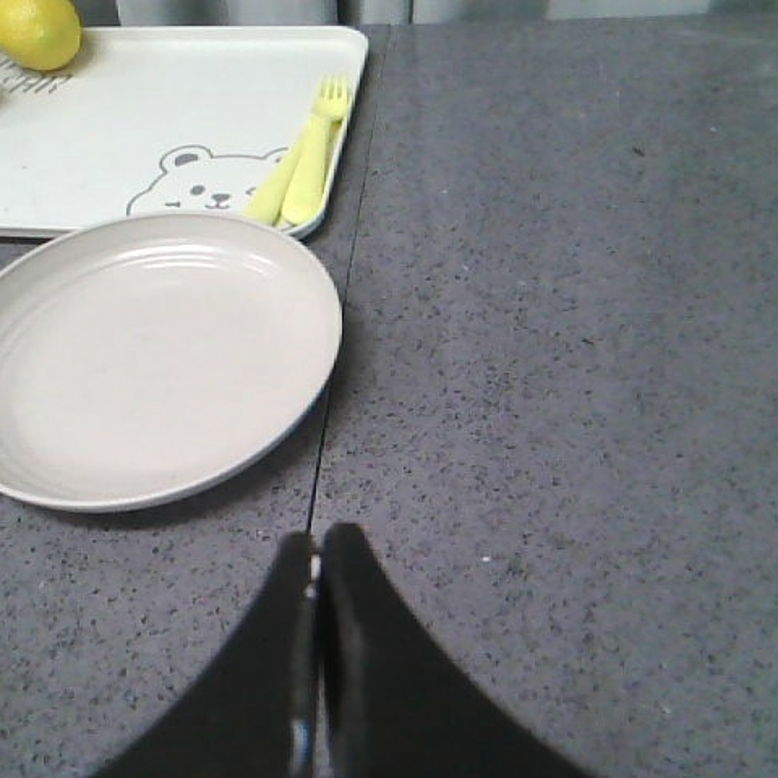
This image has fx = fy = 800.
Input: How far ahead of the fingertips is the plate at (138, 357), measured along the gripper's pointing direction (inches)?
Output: 11.4 in
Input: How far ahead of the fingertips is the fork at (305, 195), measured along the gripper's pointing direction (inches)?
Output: 15.2 in
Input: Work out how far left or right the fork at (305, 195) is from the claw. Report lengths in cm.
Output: Left 1.2 cm
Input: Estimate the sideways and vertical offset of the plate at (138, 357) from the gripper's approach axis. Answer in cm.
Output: Left 9.7 cm and down 6.8 cm
